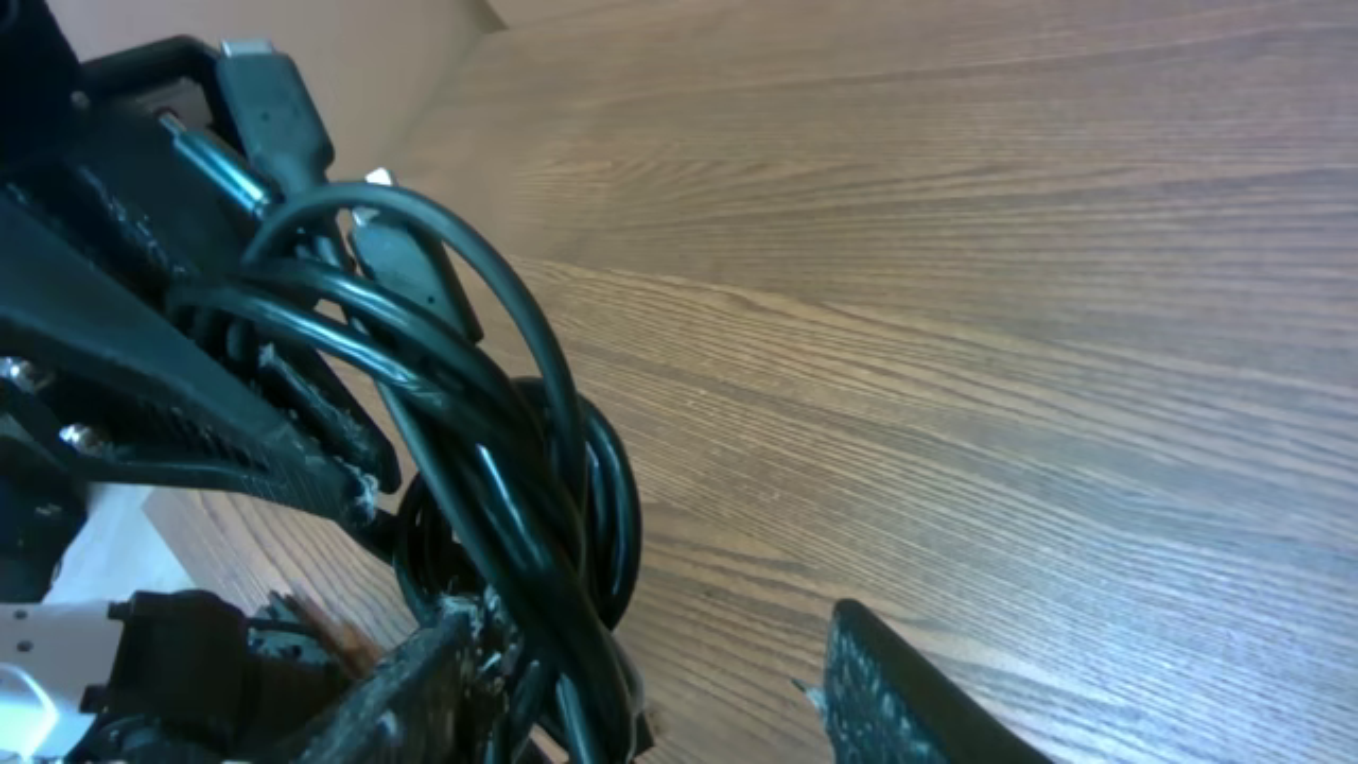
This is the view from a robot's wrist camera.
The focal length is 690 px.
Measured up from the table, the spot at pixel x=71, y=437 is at 31 cm.
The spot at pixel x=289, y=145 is 32 cm above the table.
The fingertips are 27 cm off the table.
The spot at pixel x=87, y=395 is 31 cm above the table.
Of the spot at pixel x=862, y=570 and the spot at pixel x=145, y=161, the spot at pixel x=145, y=161 is higher.
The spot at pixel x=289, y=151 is 32 cm above the table.
